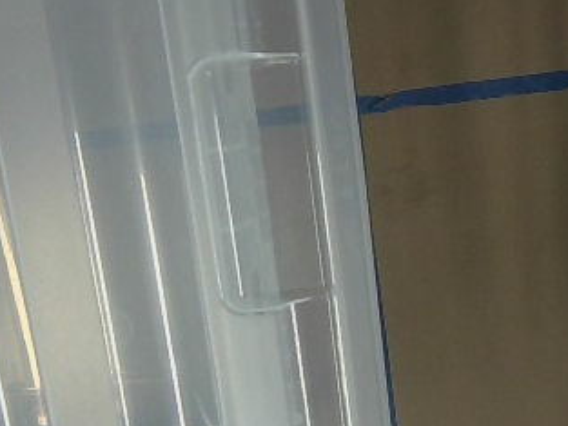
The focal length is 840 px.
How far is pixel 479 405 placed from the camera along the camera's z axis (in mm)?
477

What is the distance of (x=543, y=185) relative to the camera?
17.87 inches

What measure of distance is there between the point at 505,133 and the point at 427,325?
0.116 m

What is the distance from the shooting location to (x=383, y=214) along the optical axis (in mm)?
465

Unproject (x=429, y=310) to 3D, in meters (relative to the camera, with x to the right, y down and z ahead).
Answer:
(0.082, 0.056, 0.471)

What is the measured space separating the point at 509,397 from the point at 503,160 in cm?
13.8

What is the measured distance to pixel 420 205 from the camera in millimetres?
463

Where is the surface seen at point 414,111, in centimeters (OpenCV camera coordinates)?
(7.1, -5.5, 45.5)

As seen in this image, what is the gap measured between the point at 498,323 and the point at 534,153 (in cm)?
9.9

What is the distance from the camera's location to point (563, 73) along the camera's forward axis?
44.4 cm

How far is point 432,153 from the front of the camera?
45.8 centimetres

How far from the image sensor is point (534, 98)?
448 mm

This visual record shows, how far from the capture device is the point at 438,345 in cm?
47.3

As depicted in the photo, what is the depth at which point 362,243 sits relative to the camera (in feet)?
0.967

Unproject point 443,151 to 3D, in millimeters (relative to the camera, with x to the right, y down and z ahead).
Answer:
(87, -34, 457)
